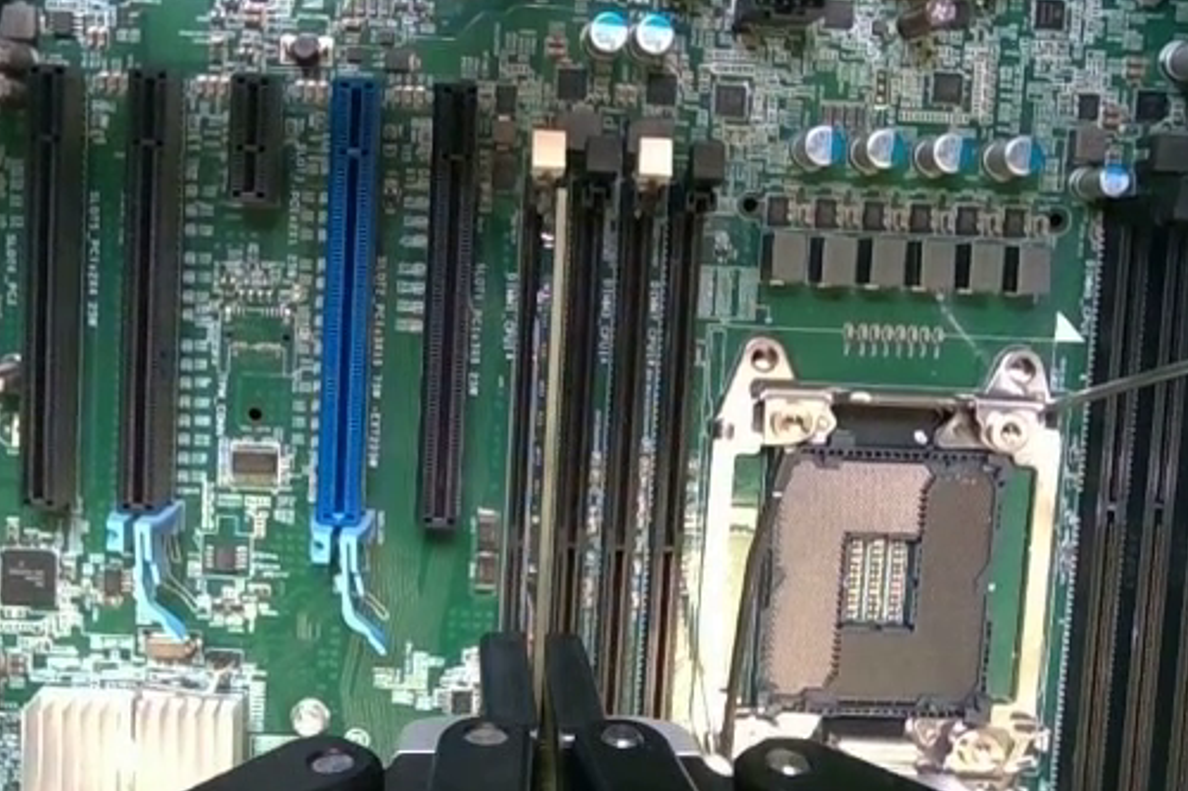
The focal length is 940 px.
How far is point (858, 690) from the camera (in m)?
0.202
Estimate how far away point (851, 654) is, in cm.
20.2
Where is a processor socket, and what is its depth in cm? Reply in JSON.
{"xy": [877, 576], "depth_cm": 20.1}
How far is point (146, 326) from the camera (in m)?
0.195
